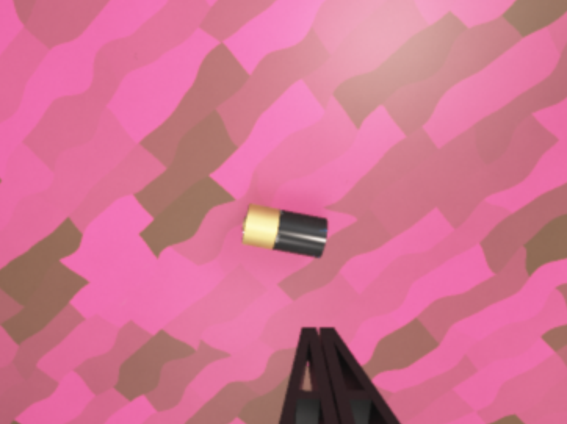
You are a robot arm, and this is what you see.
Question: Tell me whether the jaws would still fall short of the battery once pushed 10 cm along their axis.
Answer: Yes

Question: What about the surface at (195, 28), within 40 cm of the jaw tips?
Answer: Yes

